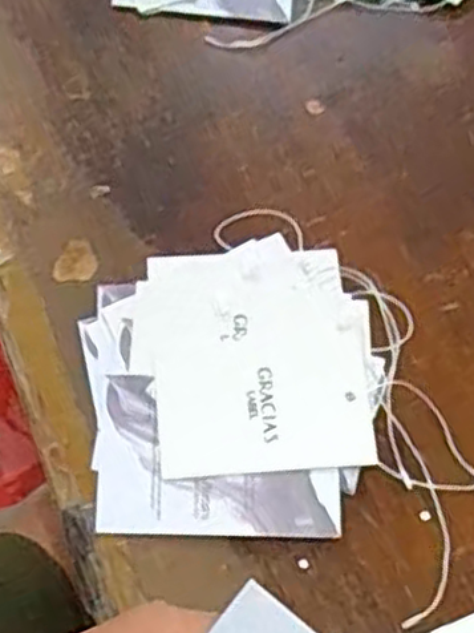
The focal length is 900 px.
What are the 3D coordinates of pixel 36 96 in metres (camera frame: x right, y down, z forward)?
(-0.107, -0.115, 0.489)

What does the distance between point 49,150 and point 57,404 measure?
0.15m

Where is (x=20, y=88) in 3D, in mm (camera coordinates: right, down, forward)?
(-116, -120, 491)

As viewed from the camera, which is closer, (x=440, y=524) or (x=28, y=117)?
(x=440, y=524)

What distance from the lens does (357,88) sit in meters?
0.52

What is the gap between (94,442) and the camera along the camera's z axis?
0.38 meters

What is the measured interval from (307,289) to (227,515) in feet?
0.37

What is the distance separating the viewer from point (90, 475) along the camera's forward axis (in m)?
0.37

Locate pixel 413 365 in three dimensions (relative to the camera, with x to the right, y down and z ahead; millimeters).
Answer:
(81, 23, 418)

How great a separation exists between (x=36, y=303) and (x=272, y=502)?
0.475 ft

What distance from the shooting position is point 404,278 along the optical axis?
44.8 cm

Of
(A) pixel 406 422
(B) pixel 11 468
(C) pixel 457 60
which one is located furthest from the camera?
(B) pixel 11 468

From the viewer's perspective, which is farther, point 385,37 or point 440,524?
point 385,37

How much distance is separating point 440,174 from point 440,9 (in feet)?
0.39

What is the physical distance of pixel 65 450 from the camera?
14.87 inches

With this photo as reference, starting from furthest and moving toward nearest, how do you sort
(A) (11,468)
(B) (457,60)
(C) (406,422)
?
(A) (11,468) → (B) (457,60) → (C) (406,422)

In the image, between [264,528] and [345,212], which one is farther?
[345,212]

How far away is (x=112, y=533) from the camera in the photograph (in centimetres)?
35.8

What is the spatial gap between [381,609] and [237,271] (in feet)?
0.53

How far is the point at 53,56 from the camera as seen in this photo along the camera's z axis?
51.1 cm

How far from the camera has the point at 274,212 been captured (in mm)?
459

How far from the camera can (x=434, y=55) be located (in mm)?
533

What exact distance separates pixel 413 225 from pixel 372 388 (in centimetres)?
10.6
